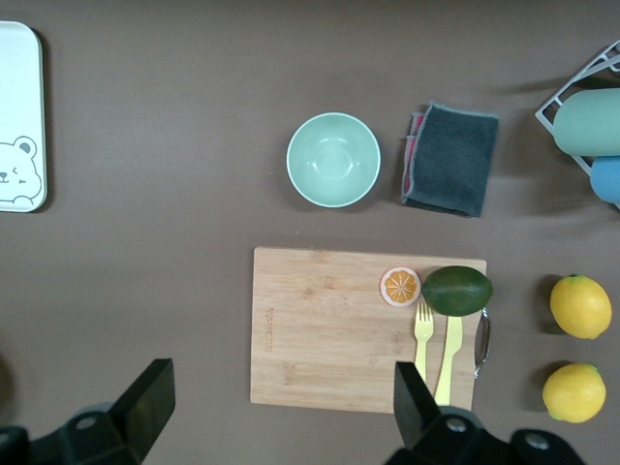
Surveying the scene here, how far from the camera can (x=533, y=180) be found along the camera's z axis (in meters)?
0.520

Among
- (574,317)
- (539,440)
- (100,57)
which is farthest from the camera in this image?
(100,57)

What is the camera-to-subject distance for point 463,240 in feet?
1.749

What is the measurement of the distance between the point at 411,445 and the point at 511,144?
0.507 meters

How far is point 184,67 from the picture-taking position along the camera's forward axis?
1.731 feet

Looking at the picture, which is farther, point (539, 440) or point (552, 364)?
point (552, 364)

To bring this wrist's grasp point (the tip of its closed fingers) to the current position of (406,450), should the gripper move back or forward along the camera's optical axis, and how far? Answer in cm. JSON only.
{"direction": "back", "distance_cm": 7.5}

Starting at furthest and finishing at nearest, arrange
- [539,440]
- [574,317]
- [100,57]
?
[100,57] > [574,317] > [539,440]

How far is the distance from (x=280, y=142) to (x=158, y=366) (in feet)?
1.415

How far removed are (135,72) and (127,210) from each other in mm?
199

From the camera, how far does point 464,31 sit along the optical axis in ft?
1.651

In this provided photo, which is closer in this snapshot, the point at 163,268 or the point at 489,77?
the point at 489,77

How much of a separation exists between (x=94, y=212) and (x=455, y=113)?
539mm

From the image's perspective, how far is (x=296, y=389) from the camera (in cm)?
55.7

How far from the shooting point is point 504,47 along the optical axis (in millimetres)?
503

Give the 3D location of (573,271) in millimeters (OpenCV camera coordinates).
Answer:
(372, 54, 530)

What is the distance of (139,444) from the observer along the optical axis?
12.0 centimetres

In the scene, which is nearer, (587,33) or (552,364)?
(587,33)

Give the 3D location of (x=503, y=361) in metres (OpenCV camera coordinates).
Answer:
(0.282, 0.189, 0.549)

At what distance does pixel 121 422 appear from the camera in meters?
0.113

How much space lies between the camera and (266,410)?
1.891 ft

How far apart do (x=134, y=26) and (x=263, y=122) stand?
0.227m

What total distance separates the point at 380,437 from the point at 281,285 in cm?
28.3

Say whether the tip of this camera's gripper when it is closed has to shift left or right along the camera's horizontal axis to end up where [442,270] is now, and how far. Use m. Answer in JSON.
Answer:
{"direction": "right", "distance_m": 0.181}

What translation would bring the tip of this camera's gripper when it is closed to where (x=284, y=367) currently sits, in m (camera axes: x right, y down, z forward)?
(-0.031, 0.138, 0.390)

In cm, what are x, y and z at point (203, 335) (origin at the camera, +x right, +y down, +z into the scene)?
(-16.5, 15.5, 56.9)

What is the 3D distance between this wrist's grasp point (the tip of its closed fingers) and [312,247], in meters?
0.384
